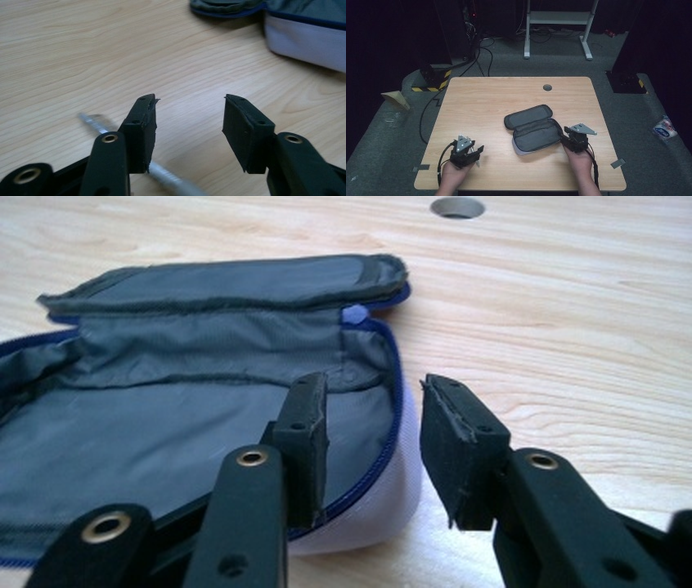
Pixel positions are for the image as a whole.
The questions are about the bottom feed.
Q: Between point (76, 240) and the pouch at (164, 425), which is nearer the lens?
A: The pouch at (164, 425).
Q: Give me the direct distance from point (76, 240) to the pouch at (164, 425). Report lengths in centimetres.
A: It's about 26.8cm.
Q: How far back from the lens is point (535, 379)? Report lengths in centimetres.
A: Looks like 19.2cm.
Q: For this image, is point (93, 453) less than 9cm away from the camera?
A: no
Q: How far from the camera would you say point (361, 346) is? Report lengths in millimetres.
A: Estimated at 204mm.
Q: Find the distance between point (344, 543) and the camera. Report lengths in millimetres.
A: It's about 137mm away.
